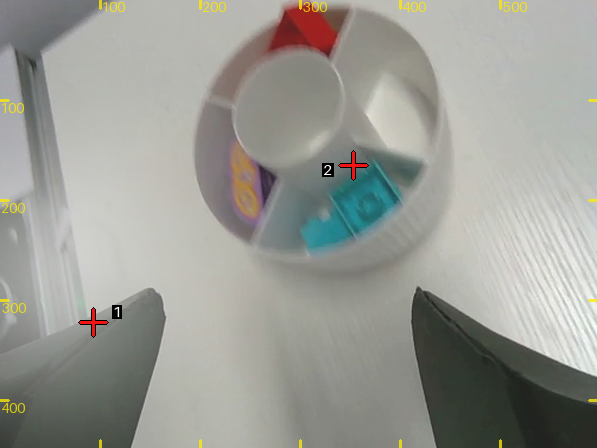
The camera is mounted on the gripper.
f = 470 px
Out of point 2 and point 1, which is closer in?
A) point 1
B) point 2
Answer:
A
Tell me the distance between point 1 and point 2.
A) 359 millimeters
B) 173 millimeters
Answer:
B
